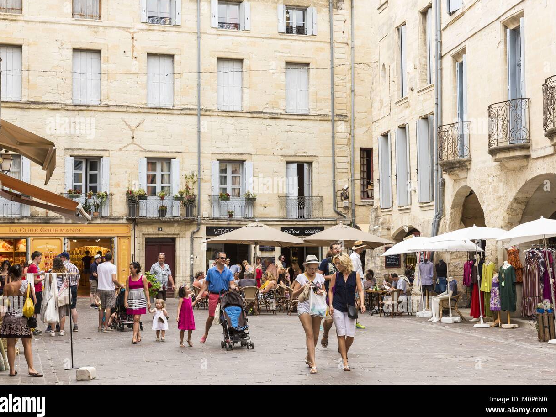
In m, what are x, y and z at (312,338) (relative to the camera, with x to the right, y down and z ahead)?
(0.45, 1.68, 9.97)

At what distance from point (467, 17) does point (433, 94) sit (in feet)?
8.66

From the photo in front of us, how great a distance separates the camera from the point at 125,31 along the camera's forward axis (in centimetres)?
2977

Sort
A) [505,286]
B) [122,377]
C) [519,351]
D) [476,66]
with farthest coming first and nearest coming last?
1. [476,66]
2. [505,286]
3. [519,351]
4. [122,377]

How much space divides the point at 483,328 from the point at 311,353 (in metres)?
7.88

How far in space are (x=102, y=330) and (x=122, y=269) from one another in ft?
43.7

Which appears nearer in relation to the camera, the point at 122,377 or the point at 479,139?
the point at 122,377

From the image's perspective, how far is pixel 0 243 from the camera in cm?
2813

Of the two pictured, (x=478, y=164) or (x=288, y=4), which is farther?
(x=288, y=4)

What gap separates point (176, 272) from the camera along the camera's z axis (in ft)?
97.9

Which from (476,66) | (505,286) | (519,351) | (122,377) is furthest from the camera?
(476,66)

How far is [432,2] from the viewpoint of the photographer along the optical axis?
21.8 meters

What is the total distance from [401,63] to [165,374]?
17.3 m

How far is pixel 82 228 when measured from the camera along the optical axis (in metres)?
28.8

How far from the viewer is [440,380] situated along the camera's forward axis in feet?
30.2

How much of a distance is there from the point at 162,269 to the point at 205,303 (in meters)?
5.12

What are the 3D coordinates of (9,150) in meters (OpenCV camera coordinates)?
(-5.32, -1.16, 15.27)

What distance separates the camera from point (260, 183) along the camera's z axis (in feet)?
101

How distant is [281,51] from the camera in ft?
104

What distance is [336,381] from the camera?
9.20 meters

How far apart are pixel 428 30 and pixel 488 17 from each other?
4369mm

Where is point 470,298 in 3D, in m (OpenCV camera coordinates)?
(5.23, 2.43, 21.05)

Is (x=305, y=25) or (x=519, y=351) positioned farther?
(x=305, y=25)
